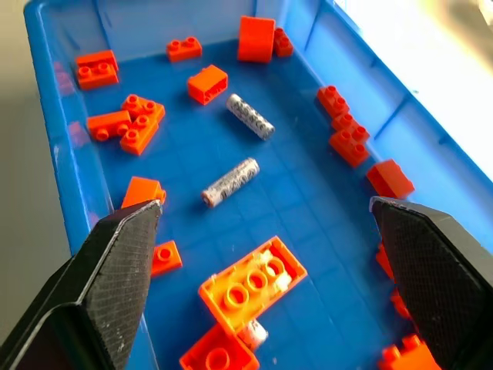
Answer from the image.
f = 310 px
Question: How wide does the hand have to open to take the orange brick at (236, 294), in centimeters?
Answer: 3.1 centimeters

